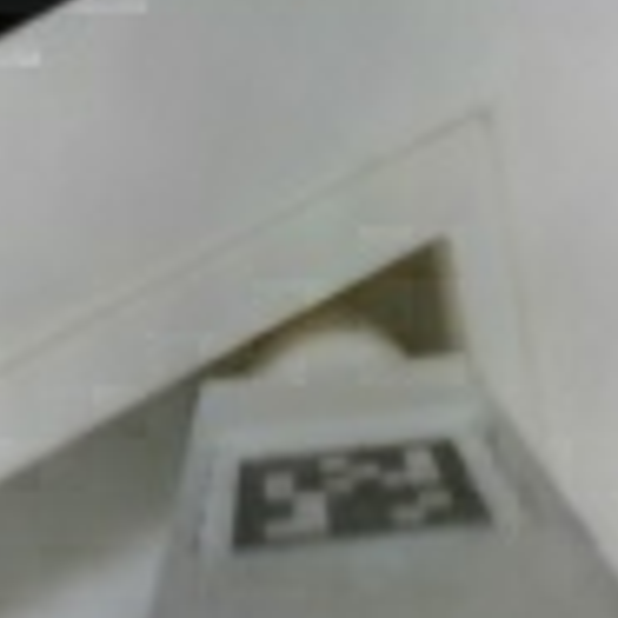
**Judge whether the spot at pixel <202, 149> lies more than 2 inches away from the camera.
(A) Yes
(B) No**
(A) Yes

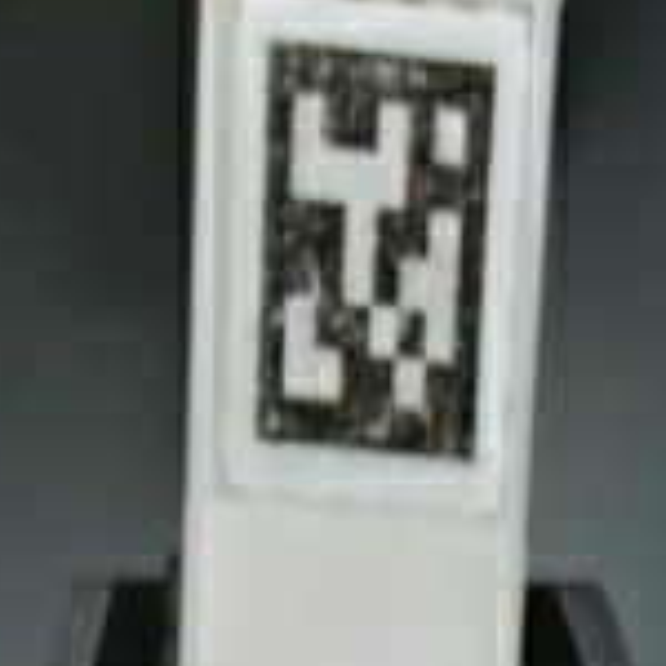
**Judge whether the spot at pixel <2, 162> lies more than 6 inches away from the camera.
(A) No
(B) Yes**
(A) No

